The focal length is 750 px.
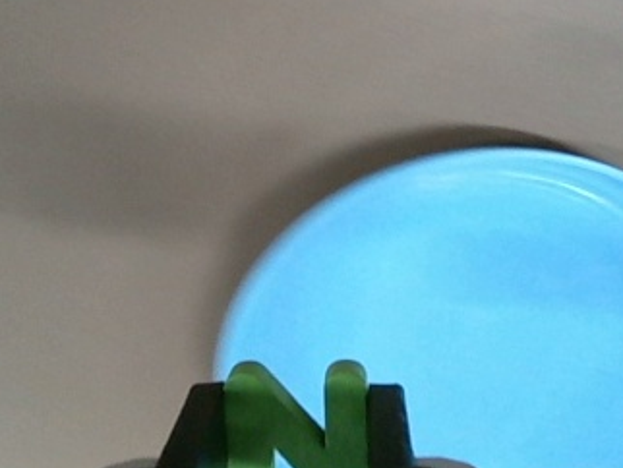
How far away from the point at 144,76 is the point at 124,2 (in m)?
0.026

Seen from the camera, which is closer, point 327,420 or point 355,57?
point 327,420

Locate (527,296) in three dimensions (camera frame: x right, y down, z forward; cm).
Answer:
(8.3, 2.4, 28.7)

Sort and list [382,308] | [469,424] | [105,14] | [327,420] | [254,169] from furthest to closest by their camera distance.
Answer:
[469,424] > [382,308] > [254,169] > [105,14] > [327,420]

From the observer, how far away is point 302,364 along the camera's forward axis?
0.301 m

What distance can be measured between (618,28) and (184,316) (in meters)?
0.192

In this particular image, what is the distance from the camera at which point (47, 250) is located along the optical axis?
0.945ft

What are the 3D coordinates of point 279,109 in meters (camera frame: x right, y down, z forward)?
(-0.011, -0.044, 0.259)

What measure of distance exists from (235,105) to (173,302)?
0.280ft

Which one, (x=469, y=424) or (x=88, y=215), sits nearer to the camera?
(x=88, y=215)

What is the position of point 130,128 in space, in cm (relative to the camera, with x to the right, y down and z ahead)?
(-6.4, -3.7, 26.4)

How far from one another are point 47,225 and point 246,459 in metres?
0.159

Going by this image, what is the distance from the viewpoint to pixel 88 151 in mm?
268

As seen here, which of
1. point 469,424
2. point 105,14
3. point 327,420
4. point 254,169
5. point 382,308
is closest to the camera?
point 327,420

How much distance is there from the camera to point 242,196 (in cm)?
27.5

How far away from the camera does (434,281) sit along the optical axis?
28.5 cm

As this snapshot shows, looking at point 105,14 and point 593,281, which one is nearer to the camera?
point 105,14

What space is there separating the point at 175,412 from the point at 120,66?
5.87 inches

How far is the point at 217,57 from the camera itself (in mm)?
251

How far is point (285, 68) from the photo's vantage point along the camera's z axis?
0.826 ft

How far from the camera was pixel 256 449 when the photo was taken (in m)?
0.157

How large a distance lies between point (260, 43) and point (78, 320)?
0.440 feet

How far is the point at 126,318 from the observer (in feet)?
0.991
